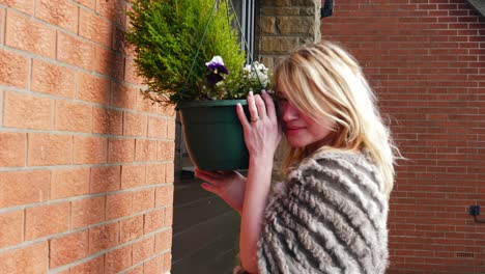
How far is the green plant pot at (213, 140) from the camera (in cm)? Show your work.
Opposite edges: (213, 100), (213, 171)
True span ~ 22.2 cm
Span in pixels = 171 - 100 = 71 px
Focal length ~ 660 px
Depth = focal length * true span / span in pixels = 660 * 22.2 / 71 = 206.4 cm
